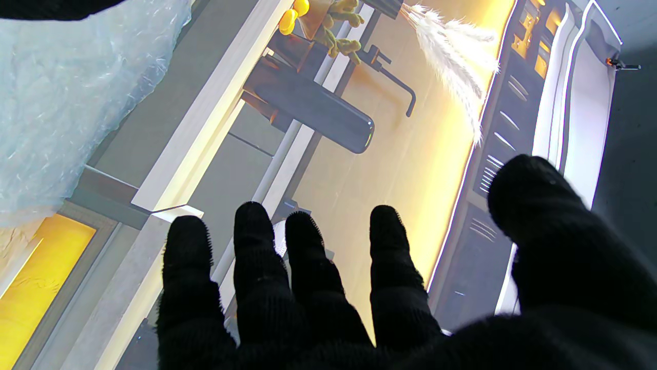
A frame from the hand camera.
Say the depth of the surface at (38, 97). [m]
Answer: 0.244
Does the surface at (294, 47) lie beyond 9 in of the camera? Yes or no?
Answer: Yes
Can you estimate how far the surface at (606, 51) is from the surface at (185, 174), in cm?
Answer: 139.2
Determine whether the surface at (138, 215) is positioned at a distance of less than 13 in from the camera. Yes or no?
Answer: No
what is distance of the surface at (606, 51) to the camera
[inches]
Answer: 38.1
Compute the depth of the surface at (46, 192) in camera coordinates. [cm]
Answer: 34.0
